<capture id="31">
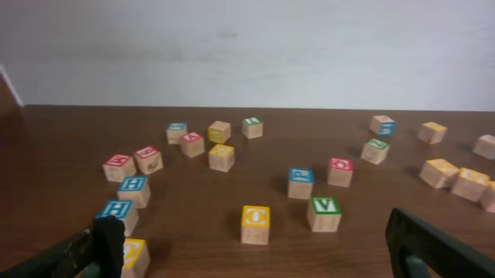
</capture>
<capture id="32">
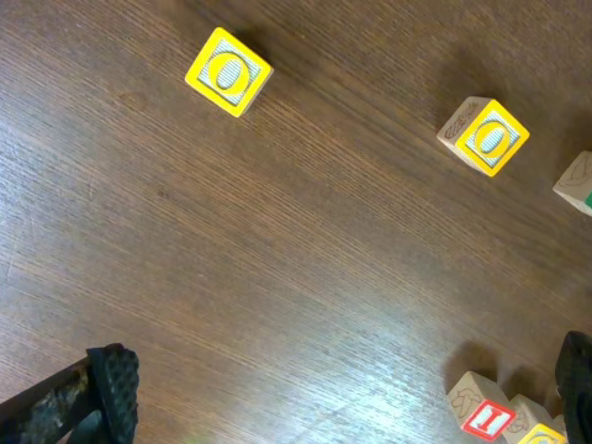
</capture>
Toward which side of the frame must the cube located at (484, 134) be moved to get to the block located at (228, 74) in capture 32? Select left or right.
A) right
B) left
B

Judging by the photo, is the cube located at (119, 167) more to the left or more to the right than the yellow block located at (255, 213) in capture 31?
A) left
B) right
A

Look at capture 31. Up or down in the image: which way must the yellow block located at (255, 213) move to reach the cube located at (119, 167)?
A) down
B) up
B

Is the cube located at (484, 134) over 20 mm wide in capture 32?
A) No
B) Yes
B

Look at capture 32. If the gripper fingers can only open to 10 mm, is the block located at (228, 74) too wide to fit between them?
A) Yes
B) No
A

